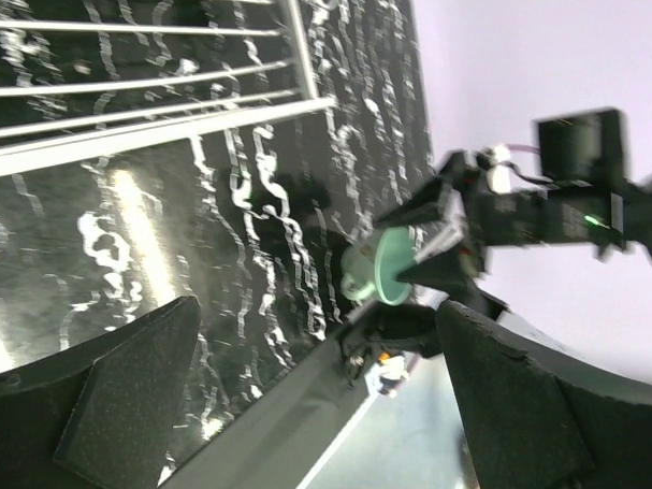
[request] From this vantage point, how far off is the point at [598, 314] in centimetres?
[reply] roughly 72 cm
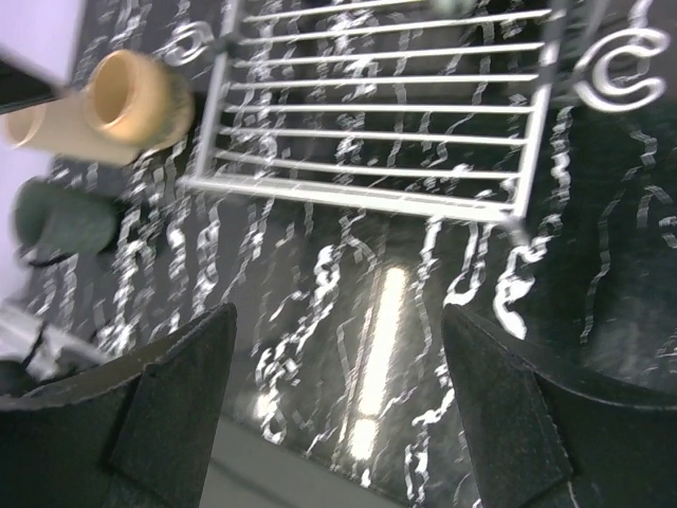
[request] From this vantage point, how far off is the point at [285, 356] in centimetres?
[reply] roughly 42 cm
